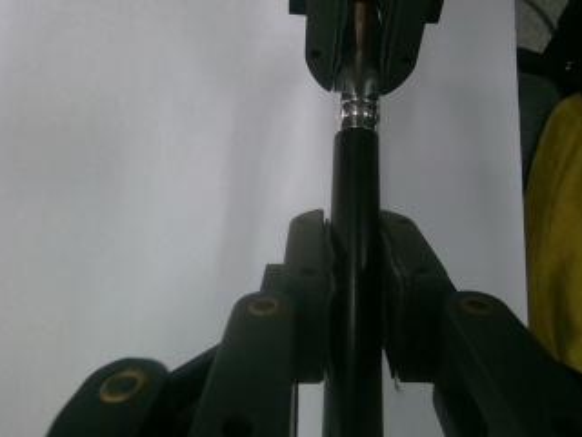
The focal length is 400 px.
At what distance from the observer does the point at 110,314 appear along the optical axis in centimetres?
14.8

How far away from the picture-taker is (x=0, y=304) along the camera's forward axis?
0.488 feet

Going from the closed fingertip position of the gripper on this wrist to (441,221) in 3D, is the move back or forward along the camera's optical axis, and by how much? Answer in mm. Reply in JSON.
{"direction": "forward", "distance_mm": 45}

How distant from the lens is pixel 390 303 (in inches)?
3.09

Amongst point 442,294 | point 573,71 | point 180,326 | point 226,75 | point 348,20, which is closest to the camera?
point 442,294

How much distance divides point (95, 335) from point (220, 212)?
0.209 ft

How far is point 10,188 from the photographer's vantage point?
160mm

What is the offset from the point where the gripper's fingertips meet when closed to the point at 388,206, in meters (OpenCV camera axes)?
(0.024, -0.012, 0.047)

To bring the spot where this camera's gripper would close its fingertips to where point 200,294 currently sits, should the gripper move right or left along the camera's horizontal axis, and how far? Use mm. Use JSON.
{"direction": "left", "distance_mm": 49}

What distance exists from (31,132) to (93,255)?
0.197 feet

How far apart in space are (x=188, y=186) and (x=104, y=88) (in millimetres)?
58

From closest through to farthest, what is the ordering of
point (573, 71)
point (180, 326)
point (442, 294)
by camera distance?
point (442, 294) < point (180, 326) < point (573, 71)

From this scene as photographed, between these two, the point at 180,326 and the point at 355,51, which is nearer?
the point at 355,51

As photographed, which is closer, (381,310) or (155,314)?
(381,310)

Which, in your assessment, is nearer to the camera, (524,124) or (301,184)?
(301,184)

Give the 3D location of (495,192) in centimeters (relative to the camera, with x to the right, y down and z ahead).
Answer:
(8.6, -1.1, 16.1)

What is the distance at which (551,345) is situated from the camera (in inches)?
8.36

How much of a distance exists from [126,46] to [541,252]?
245 mm

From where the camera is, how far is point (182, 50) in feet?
0.58

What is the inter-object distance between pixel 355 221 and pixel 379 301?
1.8 centimetres

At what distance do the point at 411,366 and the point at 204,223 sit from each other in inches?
4.14

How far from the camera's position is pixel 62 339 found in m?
0.15

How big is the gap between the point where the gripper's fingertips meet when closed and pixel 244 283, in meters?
0.05

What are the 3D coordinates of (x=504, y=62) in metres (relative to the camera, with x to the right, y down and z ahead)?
(0.099, -0.072, 0.177)

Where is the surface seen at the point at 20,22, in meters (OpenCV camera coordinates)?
(-0.119, -0.086, 0.179)

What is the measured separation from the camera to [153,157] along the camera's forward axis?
164 mm

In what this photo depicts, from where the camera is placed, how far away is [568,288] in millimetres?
214
